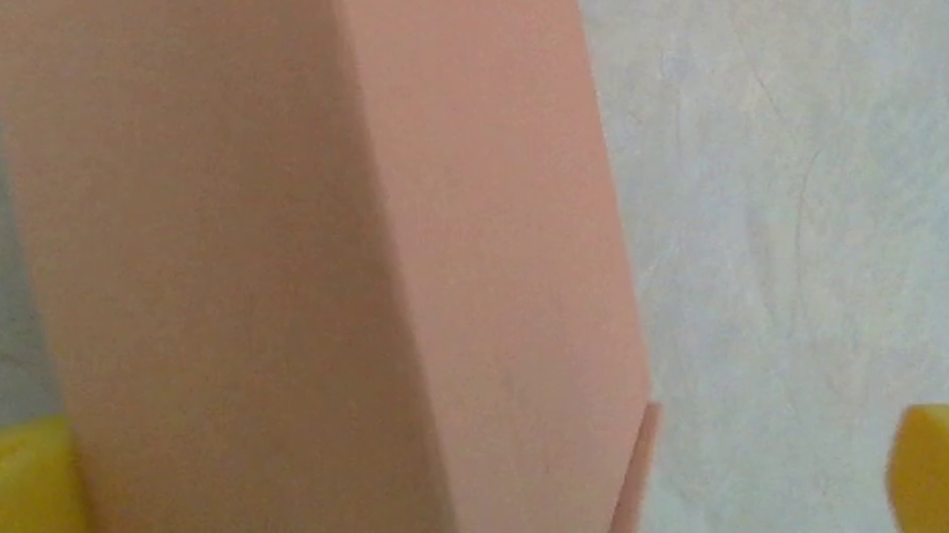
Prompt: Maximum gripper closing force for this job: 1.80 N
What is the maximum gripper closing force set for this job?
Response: 1.80 N

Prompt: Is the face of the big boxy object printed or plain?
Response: Plain, with no visible printing.

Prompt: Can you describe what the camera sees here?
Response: A plain brownish-pink object that looks like a cardboard box fills much of the view, with a thin flap-like piece beside its right edge. Behind it is a pale, lightly marked surface. Blurry yellow shapes show at the lower left and lower right.

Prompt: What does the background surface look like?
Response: It is a pale grey-white surface with faint lines and marks.

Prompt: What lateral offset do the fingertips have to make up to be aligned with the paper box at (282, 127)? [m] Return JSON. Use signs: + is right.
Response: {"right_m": -0.020}

